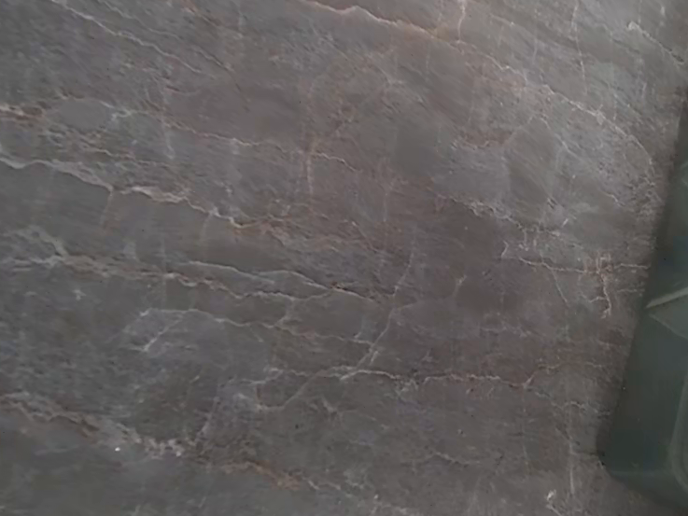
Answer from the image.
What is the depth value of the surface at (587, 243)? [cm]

23.1 centimeters

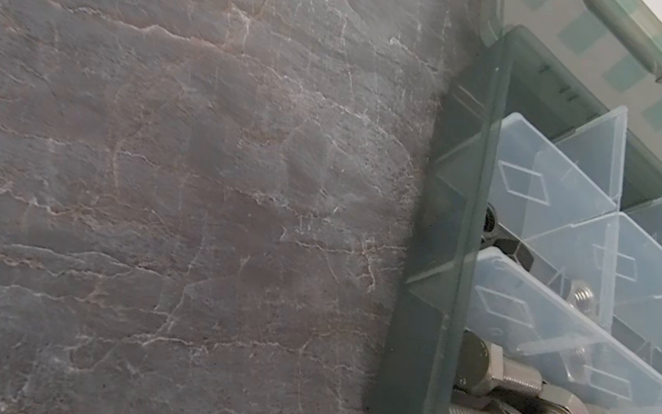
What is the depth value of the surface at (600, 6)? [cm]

45.4 centimeters

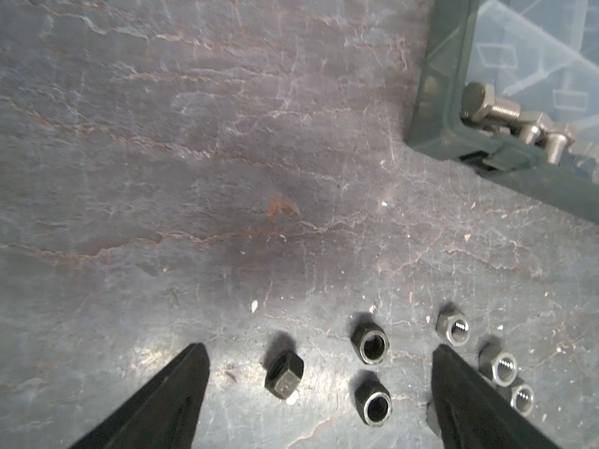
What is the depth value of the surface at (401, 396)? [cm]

17.6 centimeters

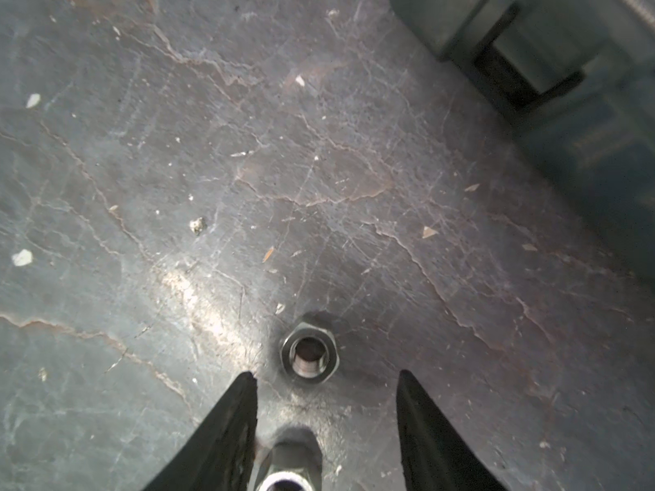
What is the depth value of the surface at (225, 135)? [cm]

10.9 centimeters

